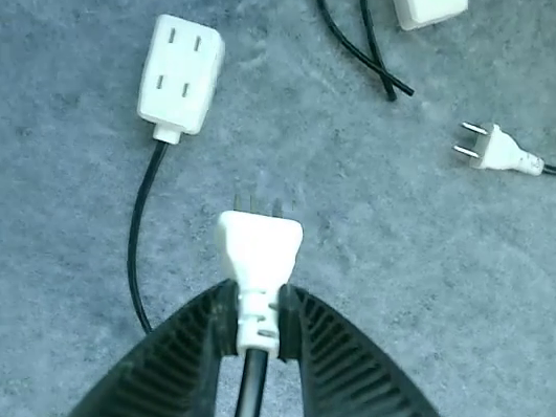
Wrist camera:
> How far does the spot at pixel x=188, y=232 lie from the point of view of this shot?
It's 25.1 cm away.
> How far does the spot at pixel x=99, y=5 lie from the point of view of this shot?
It's 23.0 cm away.
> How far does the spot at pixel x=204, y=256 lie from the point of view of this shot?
It's 25.4 cm away.
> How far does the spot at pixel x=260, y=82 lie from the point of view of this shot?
It's 24.1 cm away.
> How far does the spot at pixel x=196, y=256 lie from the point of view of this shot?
It's 25.4 cm away.
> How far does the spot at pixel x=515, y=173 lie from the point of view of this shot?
It's 25.8 cm away.
